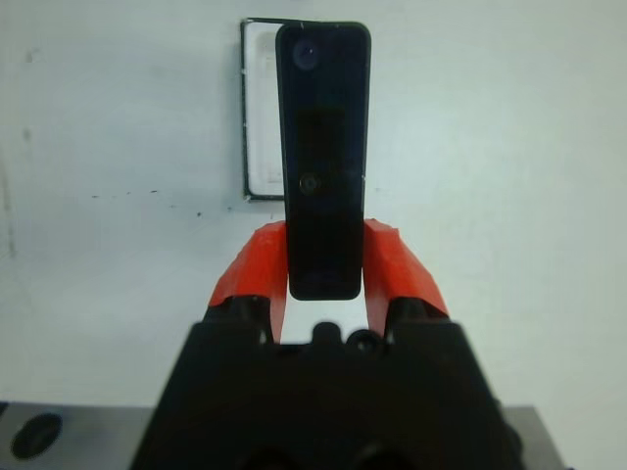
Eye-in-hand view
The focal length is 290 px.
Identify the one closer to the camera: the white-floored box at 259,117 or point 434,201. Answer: Should be the white-floored box at 259,117.
